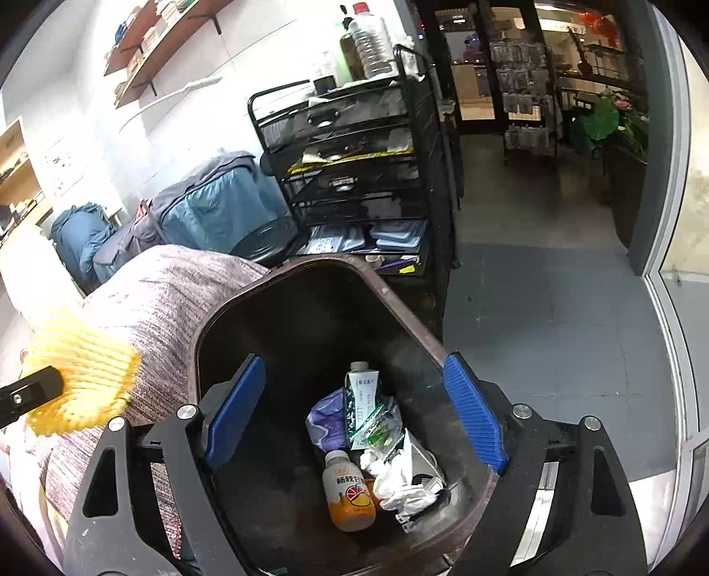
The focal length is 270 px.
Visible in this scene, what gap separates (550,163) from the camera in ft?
5.99

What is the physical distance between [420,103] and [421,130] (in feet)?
0.22

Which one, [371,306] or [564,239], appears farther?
[564,239]

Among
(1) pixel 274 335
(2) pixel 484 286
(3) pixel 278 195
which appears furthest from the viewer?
(3) pixel 278 195

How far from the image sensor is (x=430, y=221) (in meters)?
0.56

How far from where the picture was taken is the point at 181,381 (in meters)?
0.24

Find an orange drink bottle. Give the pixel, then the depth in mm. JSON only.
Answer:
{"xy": [350, 492], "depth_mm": 288}

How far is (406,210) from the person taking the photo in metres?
0.57

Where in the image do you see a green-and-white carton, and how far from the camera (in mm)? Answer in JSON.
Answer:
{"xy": [361, 399], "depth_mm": 364}

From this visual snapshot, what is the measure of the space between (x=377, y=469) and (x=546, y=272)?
43.40 inches

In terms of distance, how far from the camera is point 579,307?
32.07 inches

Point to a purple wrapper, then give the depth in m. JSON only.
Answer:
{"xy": [326, 414], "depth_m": 0.402}

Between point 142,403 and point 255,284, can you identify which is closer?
point 142,403

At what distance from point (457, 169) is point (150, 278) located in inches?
81.57

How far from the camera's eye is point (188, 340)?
0.893 ft

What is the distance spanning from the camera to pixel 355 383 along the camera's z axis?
0.37m

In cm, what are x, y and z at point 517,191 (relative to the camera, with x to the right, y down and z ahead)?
(112.9, -66.7, 158.9)

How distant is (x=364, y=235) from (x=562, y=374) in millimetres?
776

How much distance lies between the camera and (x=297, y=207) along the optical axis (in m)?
0.66

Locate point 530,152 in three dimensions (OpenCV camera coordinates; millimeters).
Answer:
(1626, -1247, 1936)
